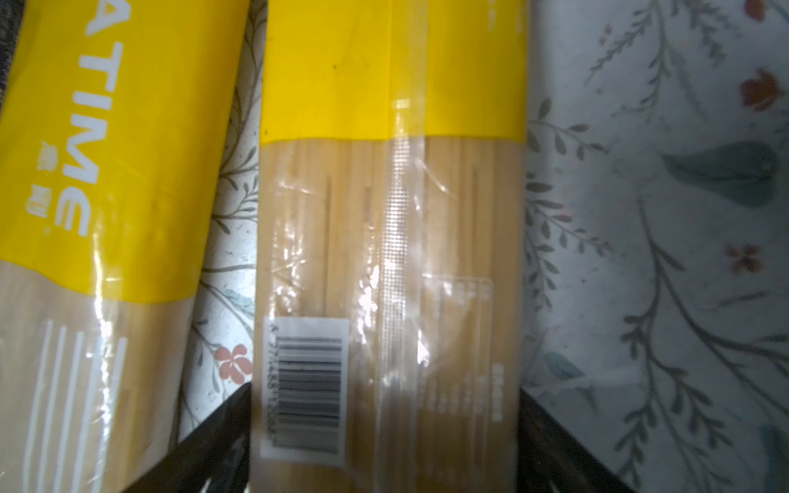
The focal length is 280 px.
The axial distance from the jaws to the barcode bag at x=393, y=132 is 0.5 inches.
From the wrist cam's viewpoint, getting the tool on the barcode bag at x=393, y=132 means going up.
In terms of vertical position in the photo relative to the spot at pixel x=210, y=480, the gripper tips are further up.
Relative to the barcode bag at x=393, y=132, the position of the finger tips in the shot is lower.
